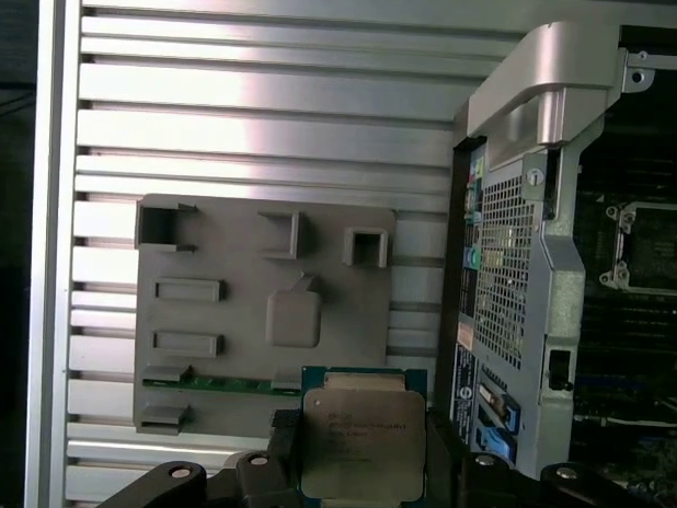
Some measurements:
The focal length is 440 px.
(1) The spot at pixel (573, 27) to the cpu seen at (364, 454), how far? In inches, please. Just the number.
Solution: 8.4
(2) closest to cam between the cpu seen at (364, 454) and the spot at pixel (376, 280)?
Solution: cpu seen at (364, 454)
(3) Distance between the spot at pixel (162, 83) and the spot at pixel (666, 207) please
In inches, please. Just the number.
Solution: 17.2
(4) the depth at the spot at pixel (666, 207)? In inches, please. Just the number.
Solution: 14.0
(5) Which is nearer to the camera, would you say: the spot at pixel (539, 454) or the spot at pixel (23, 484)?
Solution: spot at pixel (539, 454)
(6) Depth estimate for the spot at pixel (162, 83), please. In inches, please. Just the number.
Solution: 14.8
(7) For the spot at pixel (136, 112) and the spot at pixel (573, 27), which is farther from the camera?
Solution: spot at pixel (136, 112)
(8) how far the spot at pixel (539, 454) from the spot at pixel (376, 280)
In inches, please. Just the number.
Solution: 7.5
